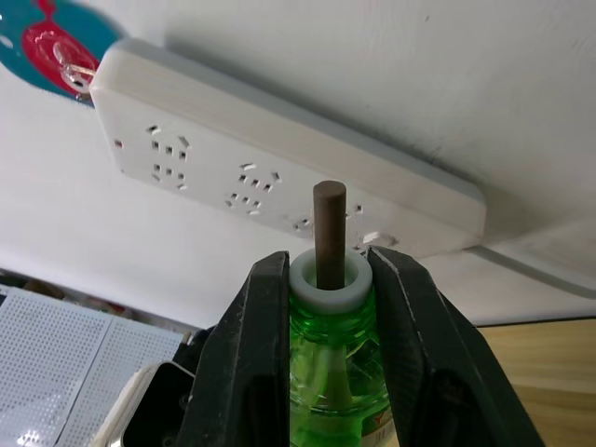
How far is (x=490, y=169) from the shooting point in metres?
0.167

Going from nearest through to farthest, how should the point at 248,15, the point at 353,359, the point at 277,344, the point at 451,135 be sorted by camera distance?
the point at 277,344, the point at 353,359, the point at 248,15, the point at 451,135

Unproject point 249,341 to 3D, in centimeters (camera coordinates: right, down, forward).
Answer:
(-0.9, 2.1, 6.5)

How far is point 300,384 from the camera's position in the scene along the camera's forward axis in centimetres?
9.2

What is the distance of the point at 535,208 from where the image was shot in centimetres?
18.2

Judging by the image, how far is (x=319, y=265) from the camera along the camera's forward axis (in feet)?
0.282

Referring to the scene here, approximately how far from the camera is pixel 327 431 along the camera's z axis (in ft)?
0.303

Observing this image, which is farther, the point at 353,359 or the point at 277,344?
the point at 353,359

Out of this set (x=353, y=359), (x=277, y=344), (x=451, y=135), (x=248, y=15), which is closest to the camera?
(x=277, y=344)

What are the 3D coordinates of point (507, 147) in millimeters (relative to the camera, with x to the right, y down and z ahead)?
(88, -31, 152)

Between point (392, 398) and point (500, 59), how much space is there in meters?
0.106

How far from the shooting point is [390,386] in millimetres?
80

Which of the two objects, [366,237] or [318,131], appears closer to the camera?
[318,131]

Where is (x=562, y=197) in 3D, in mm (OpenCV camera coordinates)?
(126, -11, 171)

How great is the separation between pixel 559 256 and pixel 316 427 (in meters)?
0.200

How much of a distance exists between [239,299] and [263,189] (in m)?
0.104

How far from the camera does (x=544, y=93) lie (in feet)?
0.398

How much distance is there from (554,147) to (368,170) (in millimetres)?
74

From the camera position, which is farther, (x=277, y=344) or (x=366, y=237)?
(x=366, y=237)

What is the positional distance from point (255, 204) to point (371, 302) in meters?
0.117

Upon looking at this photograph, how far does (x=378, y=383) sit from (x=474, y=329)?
0.108 feet

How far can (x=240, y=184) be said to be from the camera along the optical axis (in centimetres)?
17.6

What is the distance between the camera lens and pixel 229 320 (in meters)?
0.070
